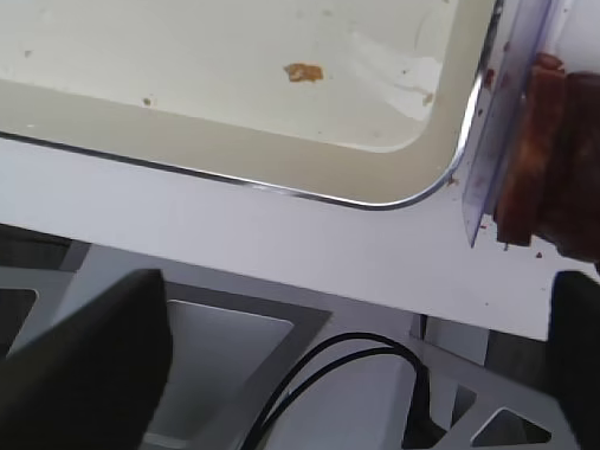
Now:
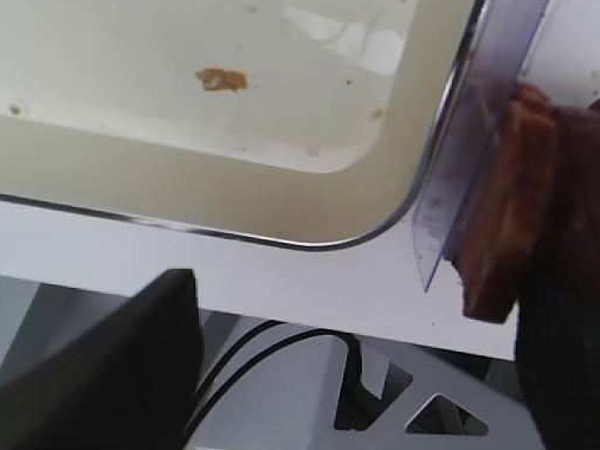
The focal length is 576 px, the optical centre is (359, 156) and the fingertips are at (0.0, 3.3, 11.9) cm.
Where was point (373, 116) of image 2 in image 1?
[425, 101]
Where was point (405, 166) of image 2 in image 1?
[450, 133]
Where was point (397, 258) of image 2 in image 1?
[450, 234]
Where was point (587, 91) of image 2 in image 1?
out of view
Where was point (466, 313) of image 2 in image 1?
[499, 237]
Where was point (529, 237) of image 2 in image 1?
[542, 157]
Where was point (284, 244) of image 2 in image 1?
[352, 204]
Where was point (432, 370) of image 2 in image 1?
[495, 386]
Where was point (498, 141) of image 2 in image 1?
[524, 99]
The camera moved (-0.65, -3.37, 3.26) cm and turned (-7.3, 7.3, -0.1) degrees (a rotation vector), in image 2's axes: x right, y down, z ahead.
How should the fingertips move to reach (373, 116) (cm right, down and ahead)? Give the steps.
Same point in image 1: (425, 101)
Lens distortion: small
Corrected for the turn = (425, 101) rotated by (7.3, -7.3, 0.1) degrees = (352, 26)
Shift in y = 26 − 116 = -90 px
Pixels from centre = 26 − 156 = -130 px
Depth = (focal length × move down − pixels from centre × move ahead) / shift = (576 × (-3.37) − (-130) × 3.26) / (-90) = (-1941.12 − (-423.8)) / (-90) = -1517.32 / (-90) = 16.9 cm
Right of the camera = (x − centre x) × depth / focal length = (373 − 359) × 16.9 / 576 = 0.4 cm
Down from the camera = (y − centre y) × depth / focal length = (116 − 156) × 16.9 / 576 = -1.2 cm
Offset = (right, down, depth) − fingertips = (0.4, -1.2, 16.9) − (0.0, 3.3, 11.9) = (0.4, -4.5, 5.0) cm
Between the fingers? no
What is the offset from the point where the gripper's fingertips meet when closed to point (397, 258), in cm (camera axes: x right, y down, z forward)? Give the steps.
Same point in image 1: (450, 234)
Lens distortion: small
Corrected for the turn = (450, 234) rotated by (7.3, -7.3, 0.1) degrees = (375, 160)
Shift in y = 160 − 258 = -98 px
Pixels from centre = 160 − 156 = 4 px
Depth = (focal length × move down − pixels from centre × move ahead) / shift = (576 × (-3.37) − 4 × 3.26) / (-98) = (-1941.12 − 13.04) / (-98) = -1954.16 / (-98) = 19.9 cm
Right of the camera = (x − centre x) × depth / focal length = (397 − 359) × 19.9 / 576 = 1.3 cm
Down from the camera = (y − centre y) × depth / focal length = (258 − 156) × 19.9 / 576 = 3.5 cm
Offset = (right, down, depth) − fingertips = (1.3, 3.5, 19.9) − (0.0, 3.3, 11.9) = (1.3, 0.2, 8.0) cm
Between the fingers? no
